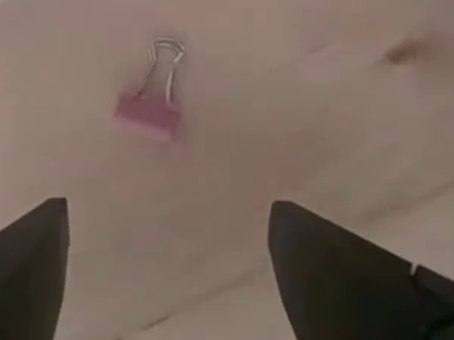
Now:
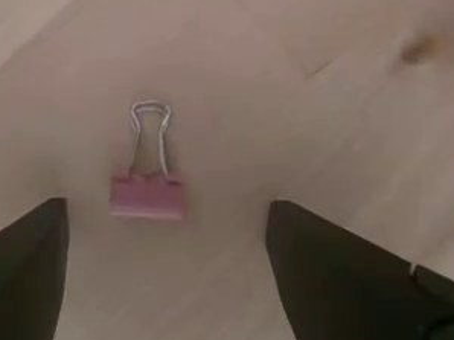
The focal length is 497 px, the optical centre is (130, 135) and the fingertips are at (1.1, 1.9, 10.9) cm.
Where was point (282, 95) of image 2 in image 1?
[280, 62]
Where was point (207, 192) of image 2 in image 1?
[199, 125]
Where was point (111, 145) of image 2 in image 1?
[128, 67]
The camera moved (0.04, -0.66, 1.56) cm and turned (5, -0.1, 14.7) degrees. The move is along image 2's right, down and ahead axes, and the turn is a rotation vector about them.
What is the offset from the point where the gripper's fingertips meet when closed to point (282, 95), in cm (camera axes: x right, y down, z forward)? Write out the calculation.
In image 1: (280, 62)
Lens distortion: small
Without the rotation = (280, 62) rotated by (-5, 0.1, -14.7) degrees = (261, 70)
Shift in y = 70 − 95 = -25 px
Pixels from centre = 70 − 135 = -65 px
Depth = (focal length × move down − pixels from centre × move ahead) / shift = (497 × (-0.66) − (-65) × 1.56) / (-25) = (-328.02 − (-101.4)) / (-25) = -226.62 / (-25) = 9.1 cm
Right of the camera = (x − centre x) × depth / focal length = (282 − 130) × 9.1 / 497 = 2.8 cm
Down from the camera = (y − centre y) × depth / focal length = (95 − 135) × 9.1 / 497 = -0.7 cm
Offset = (right, down, depth) − fingertips = (2.8, -0.7, 9.1) − (1.1, 1.9, 10.9) = (1.7, -2.6, -1.8) cm
If I closed now, would that point be between the fingertips? no
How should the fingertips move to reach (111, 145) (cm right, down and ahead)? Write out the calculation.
In image 1: (128, 67)
Lens distortion: small
Without the rotation = (128, 67) rotated by (-5, 0.1, -14.7) degrees = (117, 113)
Shift in y = 113 − 145 = -32 px
Pixels from centre = 113 − 135 = -22 px
Depth = (focal length × move down − pixels from centre × move ahead) / shift = (497 × (-0.66) − (-22) × 1.56) / (-32) = (-328.02 − (-34.32)) / (-32) = -293.7 / (-32) = 9.2 cm
Right of the camera = (x − centre x) × depth / focal length = (111 − 130) × 9.2 / 497 = -0.4 cm
Down from the camera = (y − centre y) × depth / focal length = (145 − 135) × 9.2 / 497 = 0.2 cm
Offset = (right, down, depth) − fingertips = (-0.4, 0.2, 9.2) − (1.1, 1.9, 10.9) = (-1.5, -1.7, -1.7) cm
If I closed now, would that point be between the fingertips? no
